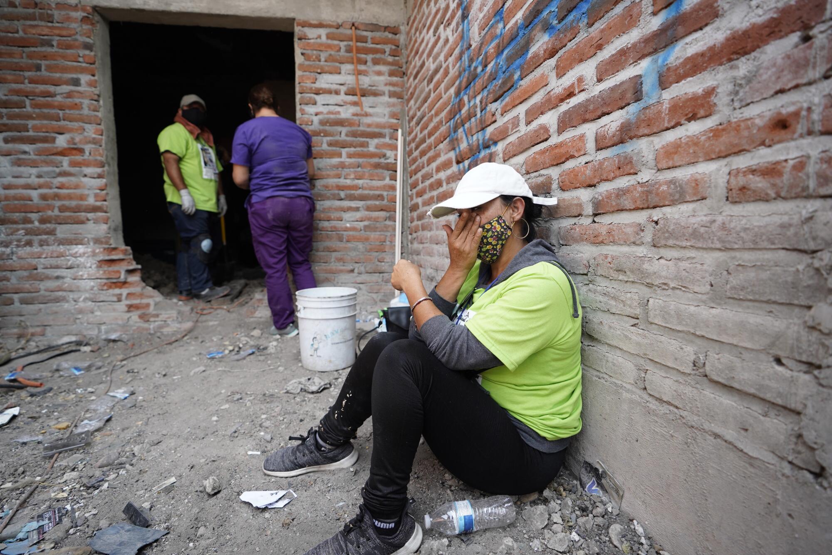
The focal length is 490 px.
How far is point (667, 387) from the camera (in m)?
0.866
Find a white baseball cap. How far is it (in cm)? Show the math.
Position in the image: (486, 188)
Endpoints: (430, 210), (556, 198)
Size in the image = √((556 − 430)² + (210 − 198)²) = 127 px
Real size ≈ 28.0 cm
Depth = focal length × real size ÷ size in the image = 490 × 28.0 ÷ 127 = 108.0 cm
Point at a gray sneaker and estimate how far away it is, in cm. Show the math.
Position in the image: (308, 457)
Endpoints: (263, 463), (357, 451)
Size in the image = √((357 − 263)² + (463 − 451)²) = 95 px
Real size ≈ 24.1 cm
Depth = focal length × real size ÷ size in the image = 490 × 24.1 ÷ 95 = 124.3 cm
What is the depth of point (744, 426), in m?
0.747
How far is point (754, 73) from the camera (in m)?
0.718
